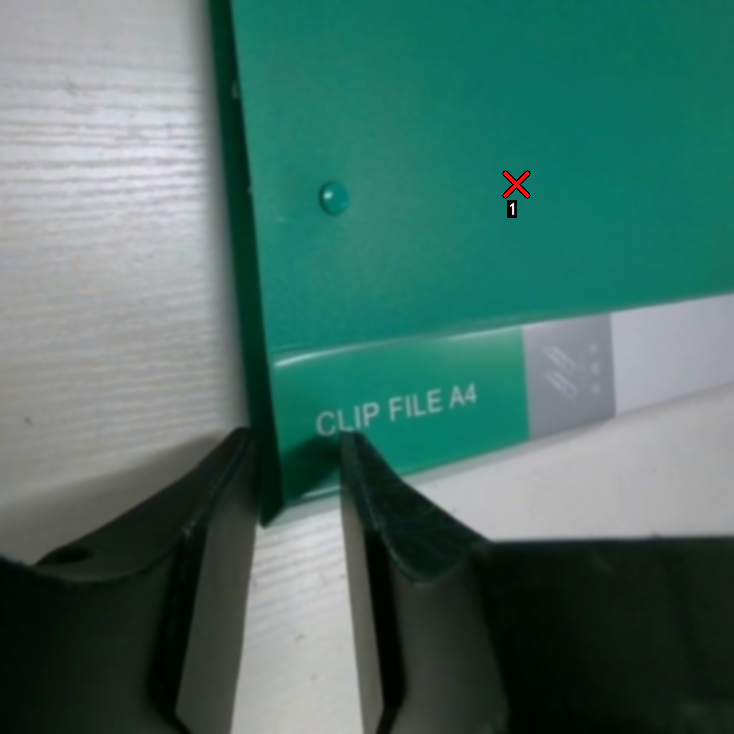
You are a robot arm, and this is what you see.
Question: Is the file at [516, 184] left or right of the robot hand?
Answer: Right.

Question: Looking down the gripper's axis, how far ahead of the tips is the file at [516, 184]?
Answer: About 0.073 m.

